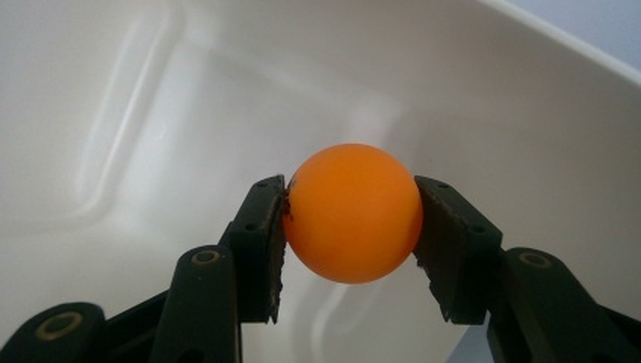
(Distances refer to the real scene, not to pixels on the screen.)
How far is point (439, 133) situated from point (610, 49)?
0.107 metres

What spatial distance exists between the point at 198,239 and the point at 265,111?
105mm

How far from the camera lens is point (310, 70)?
21.1cm

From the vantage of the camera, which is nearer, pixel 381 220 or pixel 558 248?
pixel 381 220

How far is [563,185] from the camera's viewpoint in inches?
8.13

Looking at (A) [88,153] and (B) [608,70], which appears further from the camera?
(A) [88,153]

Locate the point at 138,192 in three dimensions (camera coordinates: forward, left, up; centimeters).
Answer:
(23.7, 13.2, -0.8)

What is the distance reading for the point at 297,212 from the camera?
0.088 meters

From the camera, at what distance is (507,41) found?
19.8cm

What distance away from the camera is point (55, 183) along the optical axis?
218 mm

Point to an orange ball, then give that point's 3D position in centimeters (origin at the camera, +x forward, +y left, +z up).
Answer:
(353, 212), at (8.2, -0.8, -0.8)

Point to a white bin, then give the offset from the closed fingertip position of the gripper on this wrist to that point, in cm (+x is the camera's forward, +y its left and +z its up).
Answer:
(129, 129), offset (11.5, 14.4, 4.4)

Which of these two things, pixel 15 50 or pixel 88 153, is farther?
pixel 88 153

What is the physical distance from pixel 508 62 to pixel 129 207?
0.274m

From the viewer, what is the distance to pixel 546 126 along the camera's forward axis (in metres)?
0.203

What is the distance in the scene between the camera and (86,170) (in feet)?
0.755

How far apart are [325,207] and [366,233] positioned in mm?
12

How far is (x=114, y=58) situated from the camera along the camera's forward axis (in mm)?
216

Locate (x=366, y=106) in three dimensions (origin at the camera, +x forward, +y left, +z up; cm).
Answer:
(21.1, -2.9, 4.8)
